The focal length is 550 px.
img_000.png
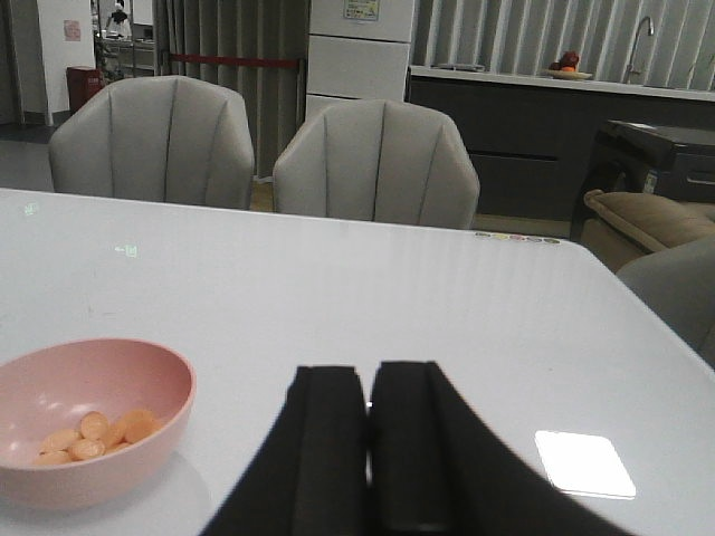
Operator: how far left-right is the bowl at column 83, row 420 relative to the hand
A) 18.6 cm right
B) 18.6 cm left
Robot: B)
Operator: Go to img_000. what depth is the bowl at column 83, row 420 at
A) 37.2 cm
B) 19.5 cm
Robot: A)
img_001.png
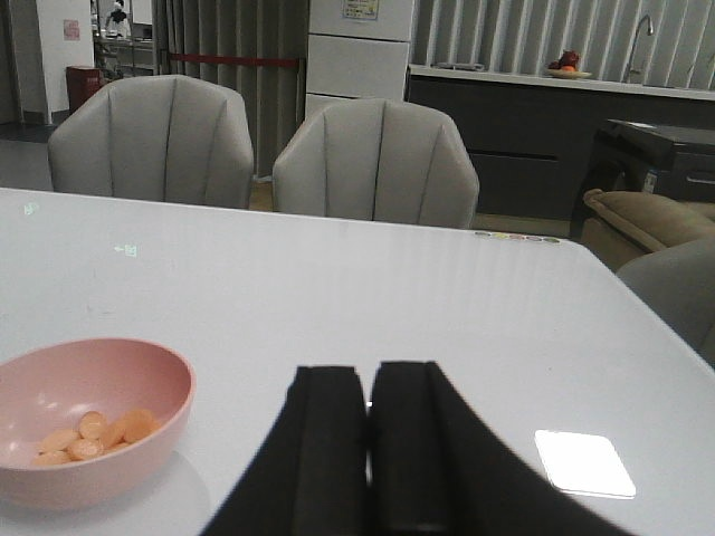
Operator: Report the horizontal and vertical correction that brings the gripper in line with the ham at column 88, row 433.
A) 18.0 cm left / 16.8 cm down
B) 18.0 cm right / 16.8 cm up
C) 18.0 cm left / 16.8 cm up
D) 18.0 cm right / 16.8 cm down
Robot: A)
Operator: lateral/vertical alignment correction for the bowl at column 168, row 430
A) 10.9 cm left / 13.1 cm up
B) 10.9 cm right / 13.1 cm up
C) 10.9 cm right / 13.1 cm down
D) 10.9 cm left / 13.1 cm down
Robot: D)
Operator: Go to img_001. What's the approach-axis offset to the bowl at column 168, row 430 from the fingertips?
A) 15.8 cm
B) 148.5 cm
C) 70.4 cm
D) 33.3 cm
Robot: A)
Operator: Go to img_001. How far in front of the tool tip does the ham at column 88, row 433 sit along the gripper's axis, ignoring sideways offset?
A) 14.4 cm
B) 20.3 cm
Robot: B)
